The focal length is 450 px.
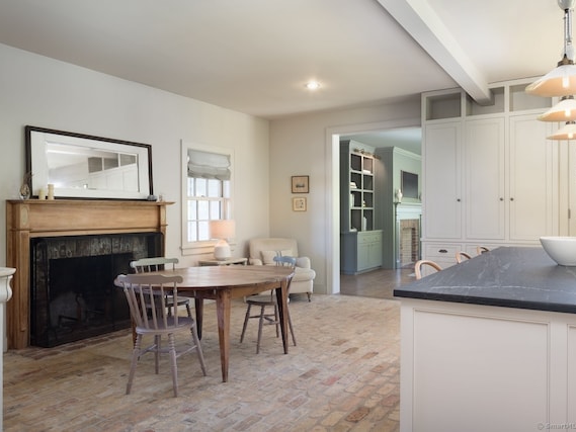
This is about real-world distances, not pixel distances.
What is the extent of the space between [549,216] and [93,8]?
190 inches

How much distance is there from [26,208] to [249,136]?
353 centimetres

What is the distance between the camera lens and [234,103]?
19.9ft

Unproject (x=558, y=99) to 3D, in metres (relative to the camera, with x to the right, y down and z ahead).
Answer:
(2.97, -1.28, 4.85)

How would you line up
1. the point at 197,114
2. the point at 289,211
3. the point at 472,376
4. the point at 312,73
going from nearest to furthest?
the point at 472,376
the point at 312,73
the point at 197,114
the point at 289,211

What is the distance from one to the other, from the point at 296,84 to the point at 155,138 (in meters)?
1.77

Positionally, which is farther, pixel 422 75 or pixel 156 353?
pixel 422 75

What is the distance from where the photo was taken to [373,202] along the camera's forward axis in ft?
32.6

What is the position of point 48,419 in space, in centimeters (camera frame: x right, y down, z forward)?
(-138, 117, 261)

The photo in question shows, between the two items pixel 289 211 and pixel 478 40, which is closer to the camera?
pixel 478 40

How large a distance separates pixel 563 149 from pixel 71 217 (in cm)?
517

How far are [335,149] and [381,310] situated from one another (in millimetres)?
2563

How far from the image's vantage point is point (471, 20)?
3486mm

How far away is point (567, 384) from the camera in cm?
145

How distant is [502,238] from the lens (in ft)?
16.8

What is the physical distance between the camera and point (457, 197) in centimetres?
537

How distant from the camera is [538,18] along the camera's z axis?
3.43 m

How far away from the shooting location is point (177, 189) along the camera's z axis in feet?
18.4

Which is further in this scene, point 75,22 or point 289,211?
point 289,211

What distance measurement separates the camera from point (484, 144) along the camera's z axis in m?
5.21

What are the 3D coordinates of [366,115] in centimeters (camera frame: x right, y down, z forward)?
(113, -143, 637)

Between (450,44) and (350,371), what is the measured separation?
2.80 meters

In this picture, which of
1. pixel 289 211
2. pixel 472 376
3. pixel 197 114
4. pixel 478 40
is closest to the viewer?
pixel 472 376
